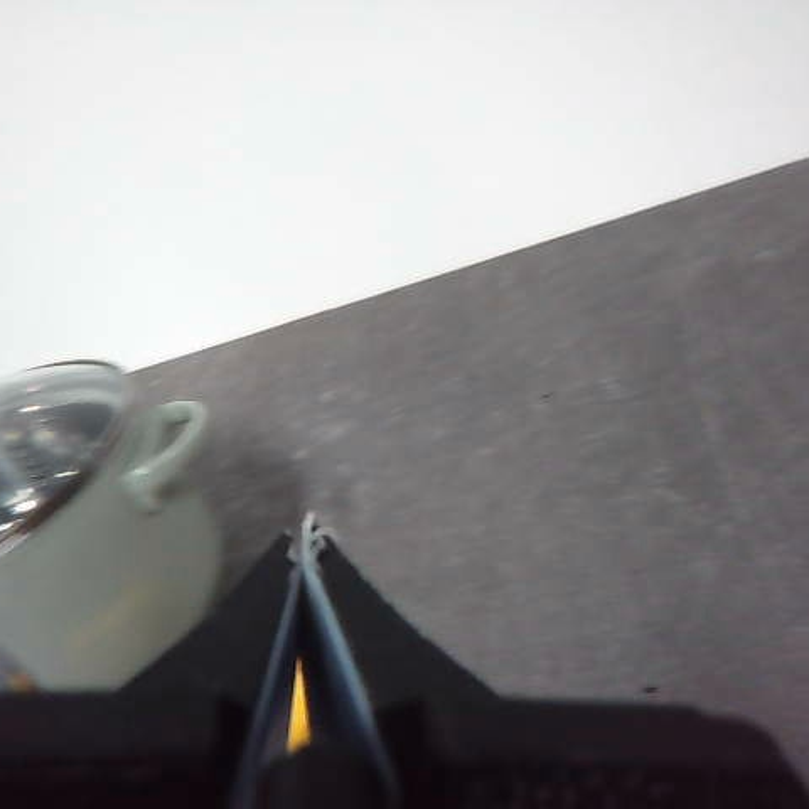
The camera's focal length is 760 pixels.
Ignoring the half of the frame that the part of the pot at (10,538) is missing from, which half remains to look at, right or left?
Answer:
left
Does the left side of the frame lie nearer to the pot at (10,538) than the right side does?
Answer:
yes
